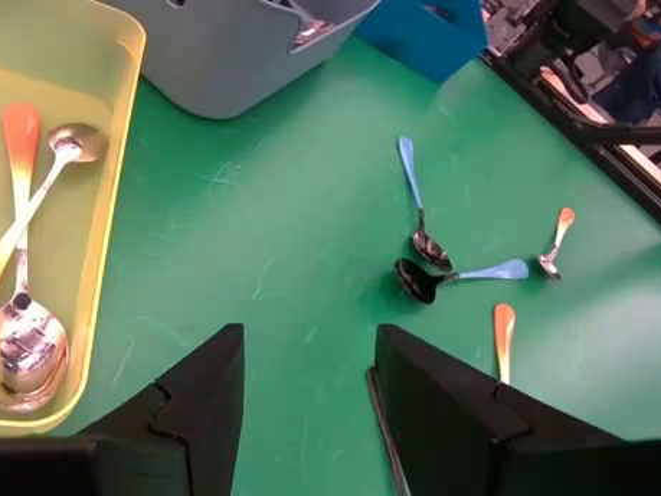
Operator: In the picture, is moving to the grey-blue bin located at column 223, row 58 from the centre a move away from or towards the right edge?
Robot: away from
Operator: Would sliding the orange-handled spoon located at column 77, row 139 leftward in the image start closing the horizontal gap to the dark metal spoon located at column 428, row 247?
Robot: no
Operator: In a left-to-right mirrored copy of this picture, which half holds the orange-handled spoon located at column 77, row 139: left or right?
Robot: right
